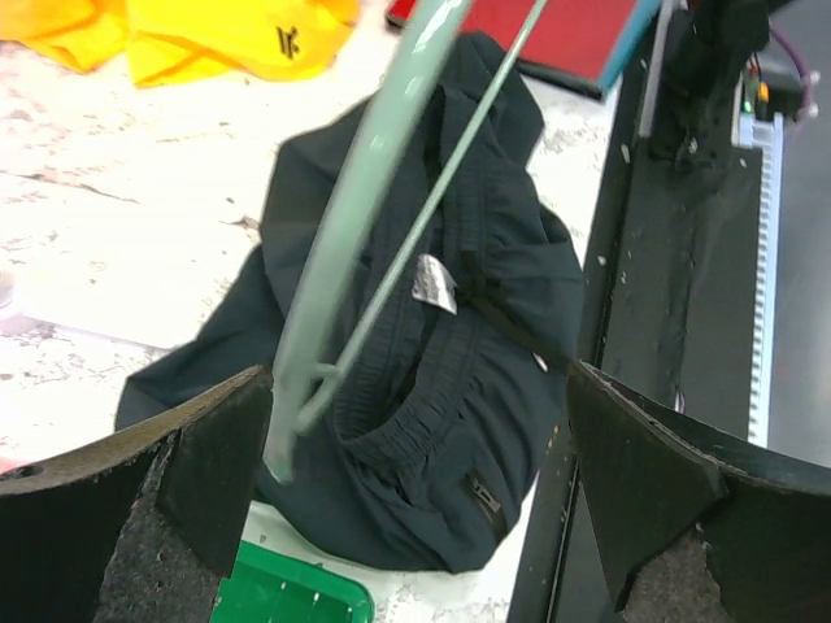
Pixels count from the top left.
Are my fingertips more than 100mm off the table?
yes
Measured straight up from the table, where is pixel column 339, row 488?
33mm
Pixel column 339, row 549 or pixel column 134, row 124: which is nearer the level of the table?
pixel column 134, row 124
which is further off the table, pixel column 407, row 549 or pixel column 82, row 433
pixel column 407, row 549
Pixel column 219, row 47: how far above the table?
37mm
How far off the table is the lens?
400mm
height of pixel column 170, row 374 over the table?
19mm
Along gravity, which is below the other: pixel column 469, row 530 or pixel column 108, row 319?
pixel column 108, row 319
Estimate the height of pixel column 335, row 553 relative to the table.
21mm
